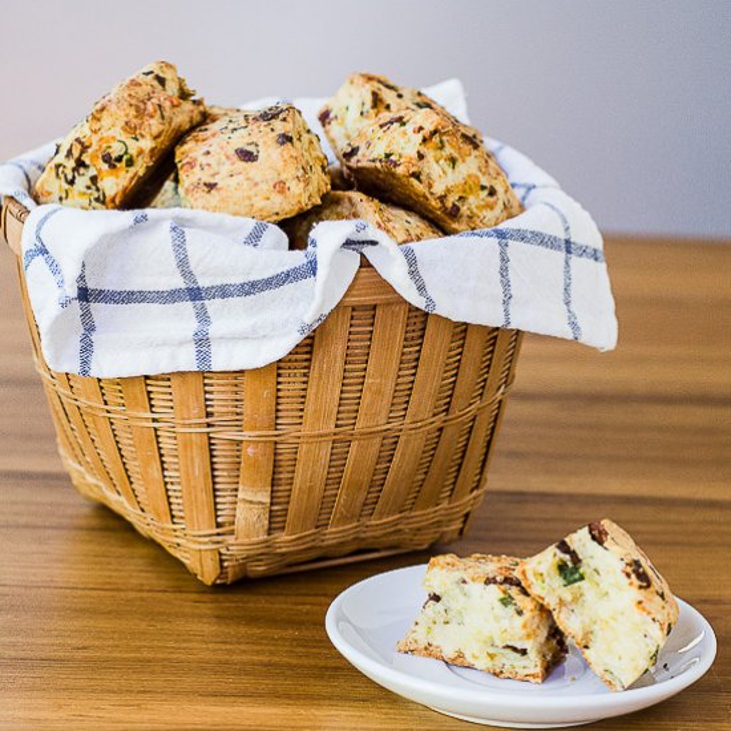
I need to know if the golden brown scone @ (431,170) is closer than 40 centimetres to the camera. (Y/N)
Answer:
N
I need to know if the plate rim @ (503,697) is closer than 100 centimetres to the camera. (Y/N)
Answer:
Y
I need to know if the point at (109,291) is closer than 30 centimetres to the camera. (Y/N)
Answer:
N
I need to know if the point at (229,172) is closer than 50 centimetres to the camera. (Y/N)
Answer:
N
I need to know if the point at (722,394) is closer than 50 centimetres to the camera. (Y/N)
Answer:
N
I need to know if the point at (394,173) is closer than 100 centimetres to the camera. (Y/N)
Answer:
Y
